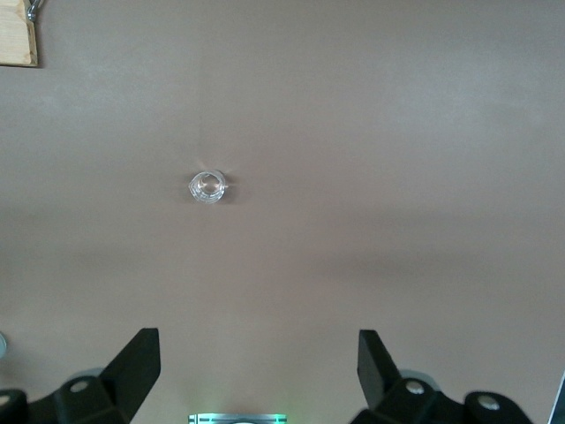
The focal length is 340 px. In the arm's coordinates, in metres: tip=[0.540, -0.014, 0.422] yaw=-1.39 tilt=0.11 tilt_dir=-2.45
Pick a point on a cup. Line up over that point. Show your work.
Cup: at (207, 187)
Where the gripper would land: (261, 196)
Gap right in the image ~ -0.089 m
Gap up in the image ~ 0.016 m
Image right, in the arm's axes = (cos(yaw), sin(yaw)) = (cos(-1.39), sin(-1.39)) = (0.180, -0.984)
Image up, in the arm's axes = (-sin(yaw), cos(yaw)) = (0.984, 0.180)
Move = gap right * image right + gap up * image up = -0.089 * (0.180, -0.984) + 0.016 * (0.984, 0.180) = (0.000, 0.090) m
New position = tip + move = (0.540, -0.014) + (0.000, 0.090) = (0.540, 0.076) m
Distance to move = sqrt(0.000**2 + 0.090**2) = 0.090 m
Lined up to begin with (within 0.02 m)? 0.090 >= 0.02, so no
